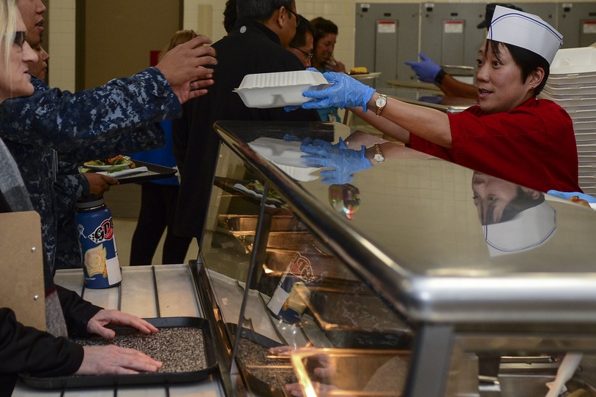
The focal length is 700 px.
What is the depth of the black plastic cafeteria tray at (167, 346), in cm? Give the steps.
Endpoints: (20, 377), (215, 368)
Physical size ≈ 35.0 cm
Size in the image = √((215 - 20)² + (377 - 368)²) = 195 px
Depth = focal length × physical size / size in the image = 700 × 35.0 / 195 = 125.6 cm
